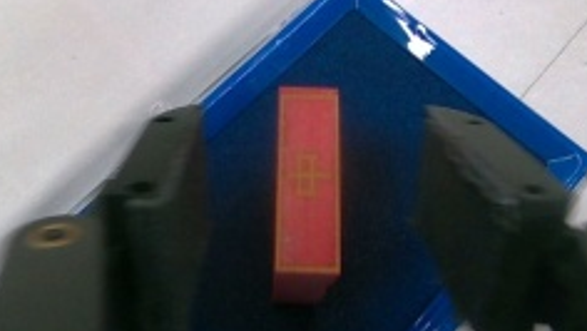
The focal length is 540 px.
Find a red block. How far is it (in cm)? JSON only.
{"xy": [307, 257], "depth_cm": 9.7}
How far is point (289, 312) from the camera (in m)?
0.124
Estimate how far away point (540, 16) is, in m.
0.165
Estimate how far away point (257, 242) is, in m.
0.128
